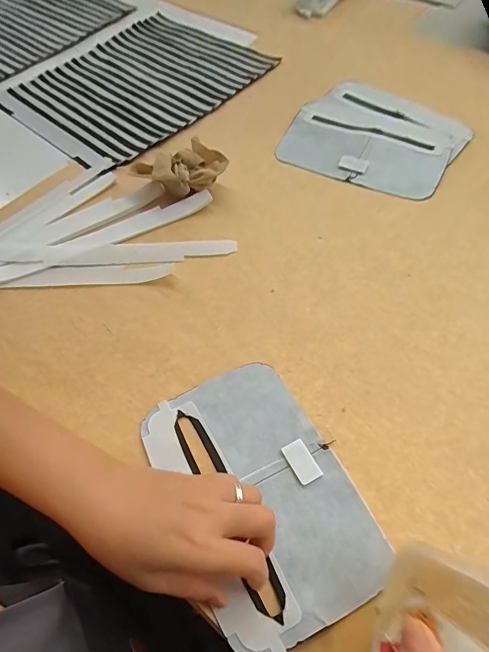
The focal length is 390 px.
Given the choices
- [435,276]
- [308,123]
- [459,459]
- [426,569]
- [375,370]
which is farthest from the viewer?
[308,123]

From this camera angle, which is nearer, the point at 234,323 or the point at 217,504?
the point at 217,504

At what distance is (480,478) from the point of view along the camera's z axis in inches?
12.10

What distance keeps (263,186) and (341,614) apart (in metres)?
0.42

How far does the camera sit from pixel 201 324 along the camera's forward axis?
37.7 cm

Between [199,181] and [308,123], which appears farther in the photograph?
[308,123]

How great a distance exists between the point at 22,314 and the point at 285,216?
29.4cm

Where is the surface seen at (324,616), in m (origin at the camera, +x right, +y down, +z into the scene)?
(0.052, 0.191, 0.245)

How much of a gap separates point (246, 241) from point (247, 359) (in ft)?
0.47

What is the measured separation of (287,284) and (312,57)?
1.386 ft

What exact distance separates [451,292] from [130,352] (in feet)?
1.03

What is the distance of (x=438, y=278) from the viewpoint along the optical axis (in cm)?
41.6

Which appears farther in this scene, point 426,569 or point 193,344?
point 193,344

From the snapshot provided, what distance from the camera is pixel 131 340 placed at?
14.40 inches

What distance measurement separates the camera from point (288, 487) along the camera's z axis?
29.4 centimetres

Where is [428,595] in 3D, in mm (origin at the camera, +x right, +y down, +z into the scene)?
(95, 140, 199)

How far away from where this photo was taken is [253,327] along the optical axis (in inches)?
14.91

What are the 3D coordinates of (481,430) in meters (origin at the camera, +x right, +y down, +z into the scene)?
(0.190, 0.086, 0.329)

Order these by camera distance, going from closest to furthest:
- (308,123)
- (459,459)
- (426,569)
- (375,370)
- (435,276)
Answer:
(426,569) < (459,459) < (375,370) < (435,276) < (308,123)

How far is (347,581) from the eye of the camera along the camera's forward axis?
262mm

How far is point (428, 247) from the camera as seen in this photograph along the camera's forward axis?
1.430ft

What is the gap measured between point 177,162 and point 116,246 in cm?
11.8

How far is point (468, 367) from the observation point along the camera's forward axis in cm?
36.0
